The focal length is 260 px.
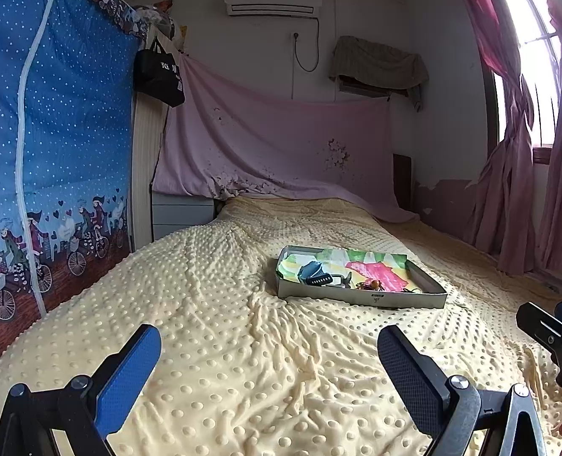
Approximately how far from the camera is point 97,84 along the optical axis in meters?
0.741

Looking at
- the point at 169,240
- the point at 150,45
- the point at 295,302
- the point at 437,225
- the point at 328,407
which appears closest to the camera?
the point at 328,407

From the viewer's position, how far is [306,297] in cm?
44.4

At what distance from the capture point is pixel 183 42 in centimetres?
169.7

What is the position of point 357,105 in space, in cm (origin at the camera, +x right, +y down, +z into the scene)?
(60.6, -98.2, 185.2)

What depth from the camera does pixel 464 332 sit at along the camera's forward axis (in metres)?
0.337

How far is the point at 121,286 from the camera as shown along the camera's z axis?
0.387m

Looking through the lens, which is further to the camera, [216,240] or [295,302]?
[216,240]

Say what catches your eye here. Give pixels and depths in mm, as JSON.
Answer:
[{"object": "pale yellow dotted bedspread", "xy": [231, 296], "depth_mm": 419}]

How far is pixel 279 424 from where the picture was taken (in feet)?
0.621

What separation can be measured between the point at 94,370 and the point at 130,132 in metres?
1.269

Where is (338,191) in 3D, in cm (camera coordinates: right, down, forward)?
(34.8, -22.2, 154.6)

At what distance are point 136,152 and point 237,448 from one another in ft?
4.946

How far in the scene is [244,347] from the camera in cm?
29.1

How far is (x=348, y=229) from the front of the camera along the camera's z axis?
114.1 centimetres

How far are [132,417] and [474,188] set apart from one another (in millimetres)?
1670

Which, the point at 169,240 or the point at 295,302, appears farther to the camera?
the point at 169,240

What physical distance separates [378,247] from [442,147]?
1.225 m
